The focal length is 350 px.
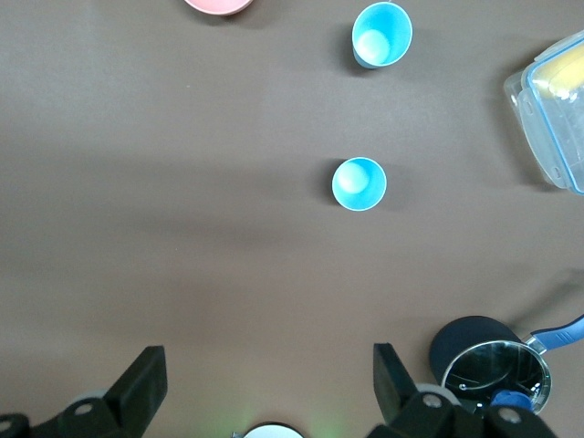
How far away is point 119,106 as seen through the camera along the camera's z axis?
578mm

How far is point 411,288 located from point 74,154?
629mm

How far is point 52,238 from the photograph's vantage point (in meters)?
0.65

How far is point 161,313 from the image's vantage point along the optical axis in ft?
2.19

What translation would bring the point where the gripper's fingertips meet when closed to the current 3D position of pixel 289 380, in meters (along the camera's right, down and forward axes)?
(0.002, 0.253, 0.520)

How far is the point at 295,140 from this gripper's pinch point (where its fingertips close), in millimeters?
451

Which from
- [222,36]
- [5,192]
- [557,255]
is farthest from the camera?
[5,192]

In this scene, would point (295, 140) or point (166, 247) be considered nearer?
point (295, 140)

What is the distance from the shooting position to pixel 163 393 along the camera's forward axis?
145mm

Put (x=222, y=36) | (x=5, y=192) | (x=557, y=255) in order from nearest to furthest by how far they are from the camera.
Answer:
(x=222, y=36), (x=557, y=255), (x=5, y=192)

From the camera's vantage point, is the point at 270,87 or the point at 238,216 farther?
the point at 238,216

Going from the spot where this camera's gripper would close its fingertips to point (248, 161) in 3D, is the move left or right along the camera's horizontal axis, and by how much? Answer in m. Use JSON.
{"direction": "left", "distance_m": 0.065}

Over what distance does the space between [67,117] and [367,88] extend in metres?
0.50

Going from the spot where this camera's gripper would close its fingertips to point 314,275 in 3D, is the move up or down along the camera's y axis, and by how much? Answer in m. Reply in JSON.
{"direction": "down", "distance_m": 0.037}

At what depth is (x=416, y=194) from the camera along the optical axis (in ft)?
1.90

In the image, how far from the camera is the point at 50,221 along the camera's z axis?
636 mm

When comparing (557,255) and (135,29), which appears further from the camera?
(557,255)

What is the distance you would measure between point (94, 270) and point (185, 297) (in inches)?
7.04

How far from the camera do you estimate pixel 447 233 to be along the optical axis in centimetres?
59.1

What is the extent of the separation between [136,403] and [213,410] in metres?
0.68

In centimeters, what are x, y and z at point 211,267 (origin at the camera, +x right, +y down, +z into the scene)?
(-15.0, 8.6, 63.8)

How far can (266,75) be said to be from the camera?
55.0 cm

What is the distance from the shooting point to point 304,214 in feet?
1.97

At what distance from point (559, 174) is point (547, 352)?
33.6 centimetres

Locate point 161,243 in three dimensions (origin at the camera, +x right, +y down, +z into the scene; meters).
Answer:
(-0.239, 0.041, 0.633)

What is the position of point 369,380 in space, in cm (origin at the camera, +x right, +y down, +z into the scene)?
(14.3, 30.7, 67.1)

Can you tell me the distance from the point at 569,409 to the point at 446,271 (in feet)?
1.19
